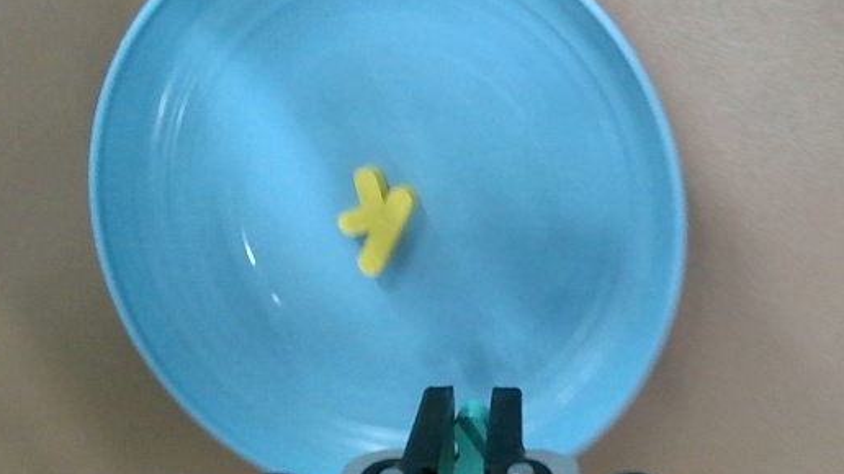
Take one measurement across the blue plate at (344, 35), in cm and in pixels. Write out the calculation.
Real size ≈ 19.5 cm
Opposite edges: (93, 227), (673, 144)
Size in the image = sqrt((673 - 93)^2 + (227 - 144)^2) = 586 px
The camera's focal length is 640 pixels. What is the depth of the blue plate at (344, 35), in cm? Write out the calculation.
Depth = focal length * real size / size in the image = 640 * 19.5 / 586 = 21.3 cm
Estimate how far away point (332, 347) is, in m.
0.234
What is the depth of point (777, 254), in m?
0.208
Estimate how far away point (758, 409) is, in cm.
21.9
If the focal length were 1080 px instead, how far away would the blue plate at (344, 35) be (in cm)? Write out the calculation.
Depth = focal length * real size / size in the image = 1080 * 19.5 / 586 = 35.9 cm
